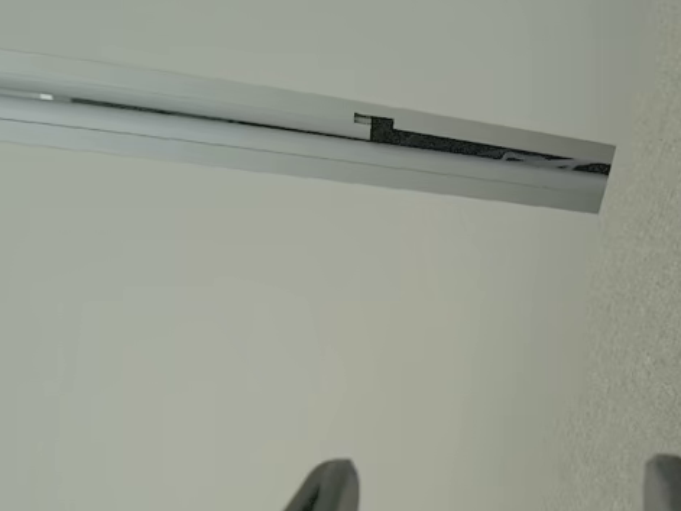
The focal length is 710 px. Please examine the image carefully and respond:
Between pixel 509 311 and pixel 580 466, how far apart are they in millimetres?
258

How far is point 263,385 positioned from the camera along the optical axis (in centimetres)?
61.6

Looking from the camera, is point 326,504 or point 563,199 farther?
point 563,199

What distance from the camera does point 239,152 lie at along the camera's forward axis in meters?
0.545

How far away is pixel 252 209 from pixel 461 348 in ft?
0.652

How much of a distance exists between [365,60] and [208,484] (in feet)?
1.294

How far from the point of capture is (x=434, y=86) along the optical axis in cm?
51.8

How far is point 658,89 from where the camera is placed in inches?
11.35

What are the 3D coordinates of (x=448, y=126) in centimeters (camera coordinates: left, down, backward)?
(-7.9, -9.3, -52.6)

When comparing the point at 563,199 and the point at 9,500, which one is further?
the point at 9,500

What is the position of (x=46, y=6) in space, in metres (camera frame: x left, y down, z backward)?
(0.184, -0.157, -0.524)

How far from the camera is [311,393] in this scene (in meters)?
0.614

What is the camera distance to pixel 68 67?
0.527 metres

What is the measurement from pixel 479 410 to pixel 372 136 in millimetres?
251

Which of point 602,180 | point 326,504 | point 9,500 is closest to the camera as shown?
point 326,504

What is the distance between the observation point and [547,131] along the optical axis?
51.6 cm

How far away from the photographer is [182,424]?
63.6 cm

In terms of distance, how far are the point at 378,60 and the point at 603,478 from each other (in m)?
0.337

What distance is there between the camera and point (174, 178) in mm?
557

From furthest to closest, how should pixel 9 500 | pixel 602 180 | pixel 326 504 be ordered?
1. pixel 9 500
2. pixel 602 180
3. pixel 326 504

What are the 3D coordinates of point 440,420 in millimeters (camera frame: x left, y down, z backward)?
(-86, 146, -617)
